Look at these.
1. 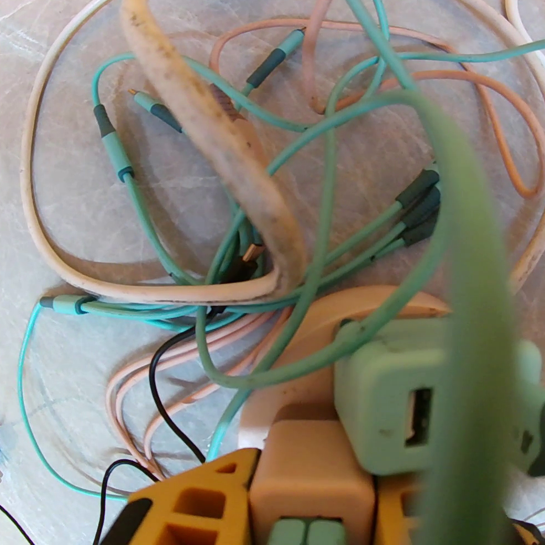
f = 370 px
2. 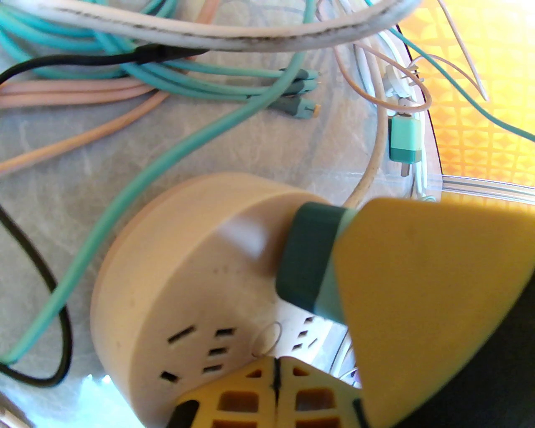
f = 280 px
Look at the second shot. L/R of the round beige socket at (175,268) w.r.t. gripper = left
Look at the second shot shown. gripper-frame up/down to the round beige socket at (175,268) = up: 5 cm
